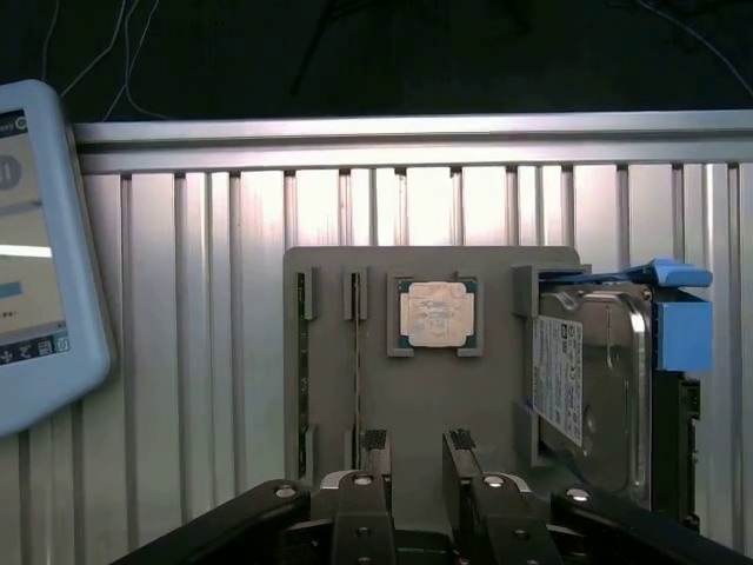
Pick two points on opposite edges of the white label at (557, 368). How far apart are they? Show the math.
True span ≈ 6.1 cm
Edges: (557, 319), (557, 429)
Span in the image = 429 − 319 = 110 px
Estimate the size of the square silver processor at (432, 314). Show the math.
True span ≈ 4.9 cm
Edges: (400, 314), (473, 314)
Span in the image = 473 − 400 = 73 px
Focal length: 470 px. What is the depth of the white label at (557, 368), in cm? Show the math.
Distance = focal length × true span / span in the image = 470 × 6.1 / 110 = 26.1 cm
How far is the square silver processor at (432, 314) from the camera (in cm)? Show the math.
Distance = focal length × true span / span in the image = 470 × 4.9 / 73 = 31.5 cm
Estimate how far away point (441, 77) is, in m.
1.121
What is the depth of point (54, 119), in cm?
30.4
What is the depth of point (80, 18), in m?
1.184
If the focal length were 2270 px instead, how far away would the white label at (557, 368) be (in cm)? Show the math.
Distance = focal length × true span / span in the image = 2270 × 6.1 / 110 = 125.9 cm
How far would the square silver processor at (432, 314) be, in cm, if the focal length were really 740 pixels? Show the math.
Distance = focal length × true span / span in the image = 740 × 4.9 / 73 = 49.7 cm
